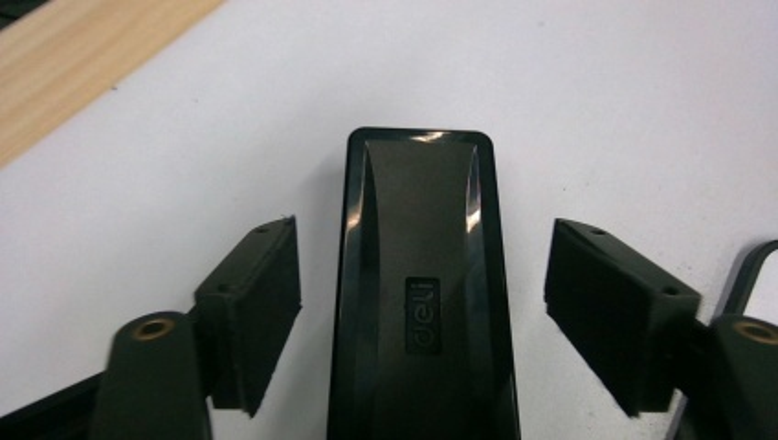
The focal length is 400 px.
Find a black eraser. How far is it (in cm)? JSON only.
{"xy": [422, 294], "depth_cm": 11.3}
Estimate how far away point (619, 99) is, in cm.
18.1
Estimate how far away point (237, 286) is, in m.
0.07
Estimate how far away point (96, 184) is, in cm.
15.7
